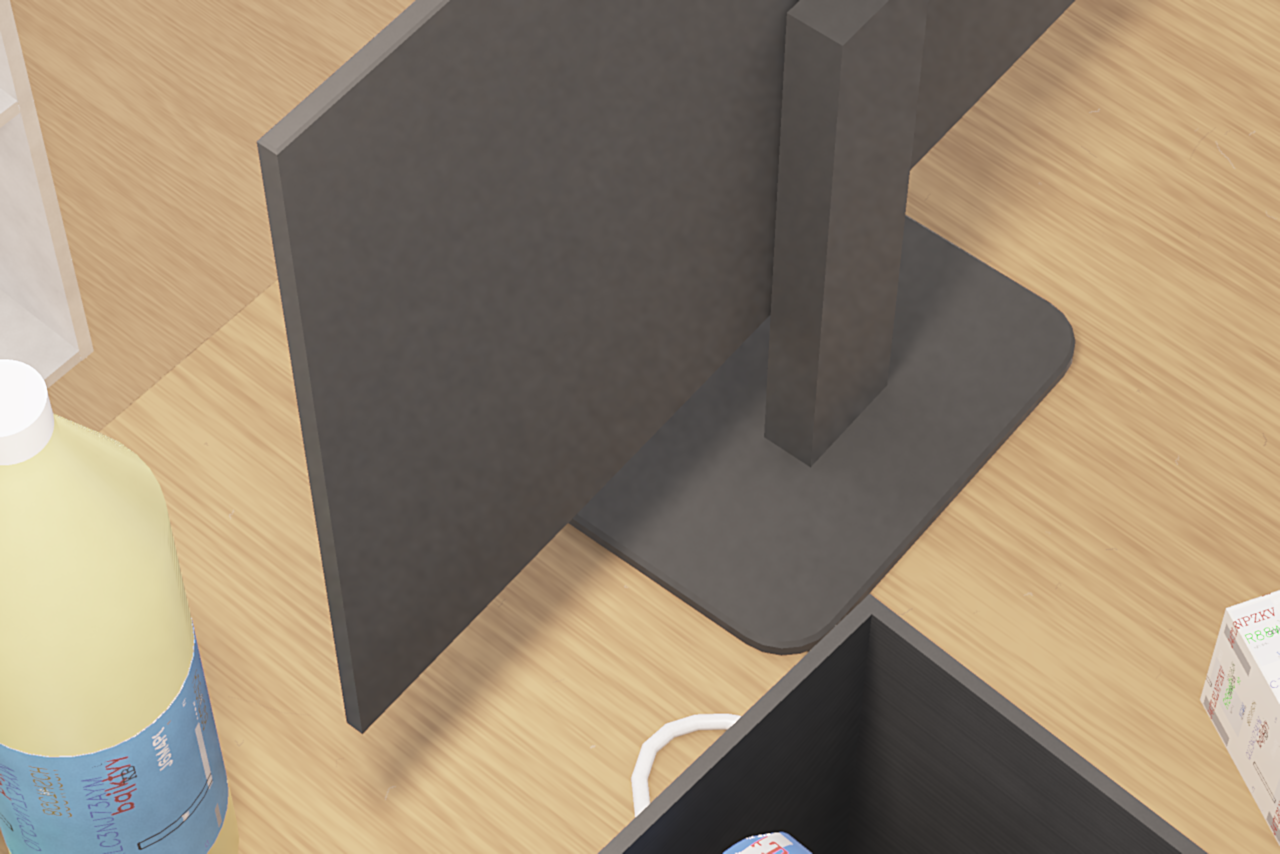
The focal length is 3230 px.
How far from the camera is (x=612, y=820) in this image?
4.227ft

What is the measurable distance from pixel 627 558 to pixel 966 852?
0.253 m

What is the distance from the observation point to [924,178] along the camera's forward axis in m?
1.475

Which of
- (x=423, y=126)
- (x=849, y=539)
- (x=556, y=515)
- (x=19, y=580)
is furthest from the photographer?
(x=849, y=539)

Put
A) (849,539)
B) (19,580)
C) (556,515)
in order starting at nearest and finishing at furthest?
(19,580) → (556,515) → (849,539)

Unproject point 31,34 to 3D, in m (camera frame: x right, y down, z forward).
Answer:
(-0.488, -0.315, 2.587)

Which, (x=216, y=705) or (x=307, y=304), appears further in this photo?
(x=216, y=705)

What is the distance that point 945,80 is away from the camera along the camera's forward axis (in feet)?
4.371

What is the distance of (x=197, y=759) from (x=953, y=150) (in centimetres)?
49.5

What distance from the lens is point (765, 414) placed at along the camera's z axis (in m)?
1.367

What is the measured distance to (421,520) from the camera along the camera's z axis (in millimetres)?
1142

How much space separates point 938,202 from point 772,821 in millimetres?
418

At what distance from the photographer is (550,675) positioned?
4.352 ft

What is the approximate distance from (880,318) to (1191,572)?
0.169 metres

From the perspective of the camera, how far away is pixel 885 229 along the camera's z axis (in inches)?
50.76

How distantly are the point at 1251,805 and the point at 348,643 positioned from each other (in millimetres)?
384

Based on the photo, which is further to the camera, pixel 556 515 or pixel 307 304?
pixel 556 515

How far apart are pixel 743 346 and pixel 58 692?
417 millimetres

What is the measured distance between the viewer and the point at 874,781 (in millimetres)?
1170

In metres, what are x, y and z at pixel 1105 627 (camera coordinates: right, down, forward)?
(0.193, 0.083, 1.339)

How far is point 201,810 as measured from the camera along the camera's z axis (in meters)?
1.212

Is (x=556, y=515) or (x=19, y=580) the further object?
(x=556, y=515)

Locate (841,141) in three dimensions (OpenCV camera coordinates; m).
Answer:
(0.075, -0.106, 1.199)
